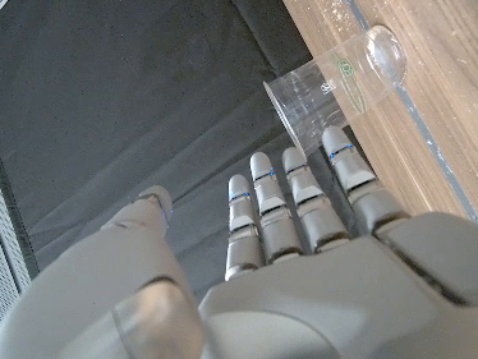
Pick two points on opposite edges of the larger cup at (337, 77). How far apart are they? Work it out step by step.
Physical span ~ 6.5 cm
Edges: (325, 53), (357, 115)
Span in the image = sqrt((357 - 325)**2 + (115 - 53)**2) = 70 px
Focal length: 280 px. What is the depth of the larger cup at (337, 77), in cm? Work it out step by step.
Distance = focal length * physical span / span in the image = 280 * 6.5 / 70 = 26.0 cm
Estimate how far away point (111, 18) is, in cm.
73.4
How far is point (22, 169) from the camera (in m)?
0.780
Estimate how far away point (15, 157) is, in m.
0.791
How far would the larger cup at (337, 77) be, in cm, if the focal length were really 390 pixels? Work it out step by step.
Distance = focal length * physical span / span in the image = 390 * 6.5 / 70 = 36.2 cm
